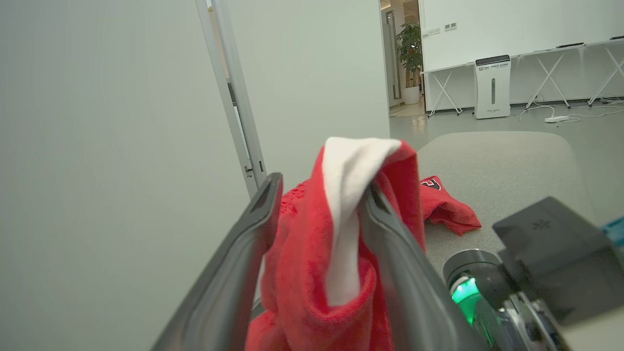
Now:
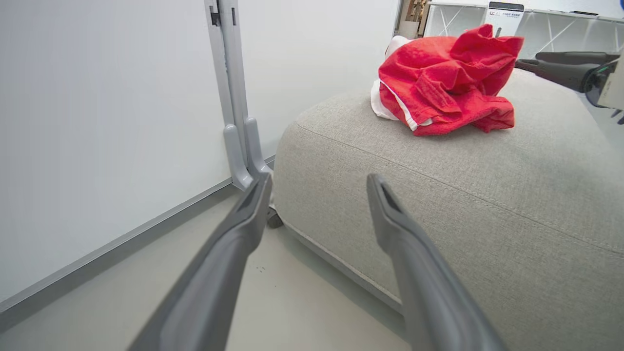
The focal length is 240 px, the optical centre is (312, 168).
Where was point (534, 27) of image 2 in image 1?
[527, 67]
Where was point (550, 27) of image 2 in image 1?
[542, 64]
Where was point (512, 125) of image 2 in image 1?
[479, 225]
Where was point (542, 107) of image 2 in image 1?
[515, 191]
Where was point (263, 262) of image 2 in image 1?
out of view
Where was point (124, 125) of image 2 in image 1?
[194, 264]
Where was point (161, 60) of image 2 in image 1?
[216, 212]
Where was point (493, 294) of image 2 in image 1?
out of view
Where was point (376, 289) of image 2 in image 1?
out of view
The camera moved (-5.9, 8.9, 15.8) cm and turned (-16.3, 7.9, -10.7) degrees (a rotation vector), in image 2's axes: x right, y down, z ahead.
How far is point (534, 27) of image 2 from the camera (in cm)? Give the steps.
Match in image 1: (527, 67)
Lens distortion: too large to triangulate
Estimated depth ≈ 257.6 cm
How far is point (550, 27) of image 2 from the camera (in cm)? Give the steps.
Match in image 1: (542, 64)
Lens distortion: too large to triangulate
Estimated depth ≈ 248.1 cm
